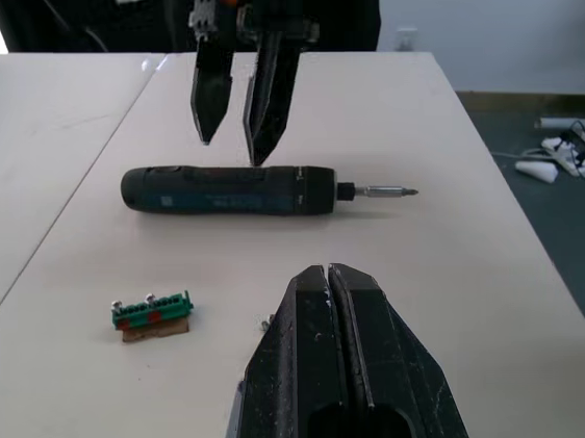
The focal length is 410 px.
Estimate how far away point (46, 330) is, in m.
0.266
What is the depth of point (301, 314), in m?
0.071
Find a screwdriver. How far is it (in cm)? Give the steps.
Location: (233, 189)
Edge pixels: (122, 190), (416, 190)
Size in pixels = 416 − 122 = 294 px
True size ≈ 24.3 cm
Distance = focal length × true size ÷ size in pixels = 410 × 24.3 ÷ 294 = 33.9 cm
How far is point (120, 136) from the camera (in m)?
0.453
